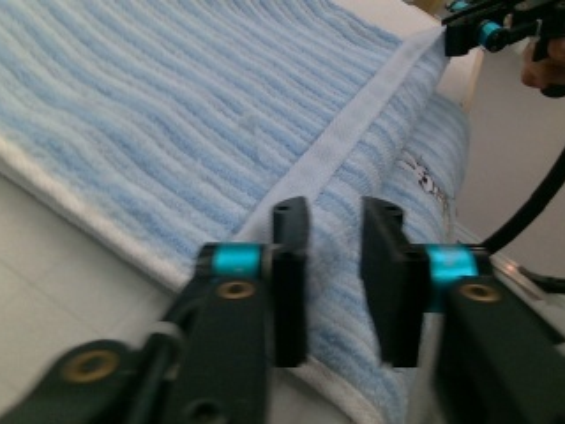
distance from camera to the spot at pixel (103, 290) in centimeters? 9.5 cm.
Give the 3D distance separating the spot at pixel (16, 122) and the spot at pixel (103, 290). I need it in centimeters. 6.9 cm.
What's the depth of the spot at pixel (302, 239) in this frame in centimeters? 8.2 cm.
Order the spot at pixel (99, 110) and the spot at pixel (128, 161) by distance to the camera: which is closest? The spot at pixel (128, 161).
Depth-wise, which is further back, the spot at pixel (136, 368) or the spot at pixel (16, 122)? The spot at pixel (16, 122).
Guess how far the spot at pixel (405, 175) is from the lens. I need it in centimeters. 18.8 cm.
